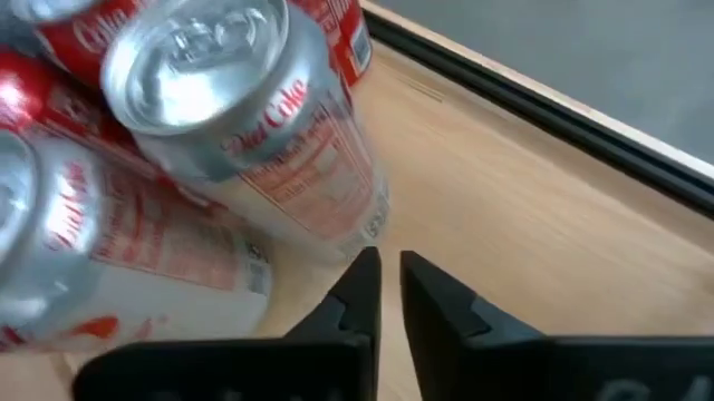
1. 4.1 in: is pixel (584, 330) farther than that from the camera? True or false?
True
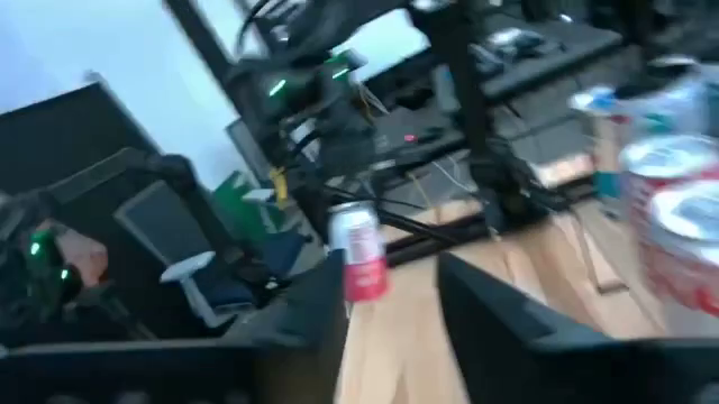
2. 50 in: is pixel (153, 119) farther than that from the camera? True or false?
True
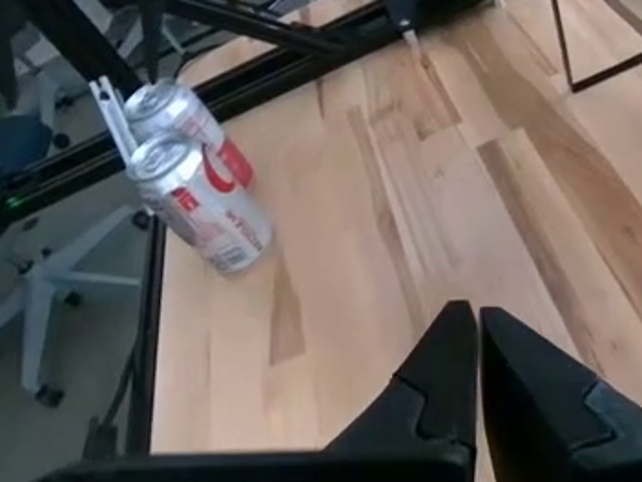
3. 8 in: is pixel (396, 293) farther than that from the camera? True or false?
True
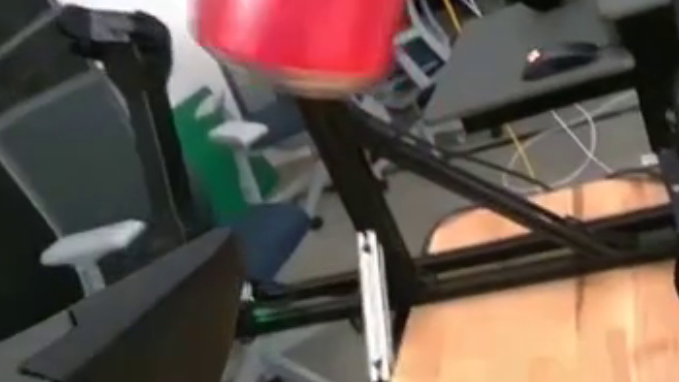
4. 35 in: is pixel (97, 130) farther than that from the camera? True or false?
True
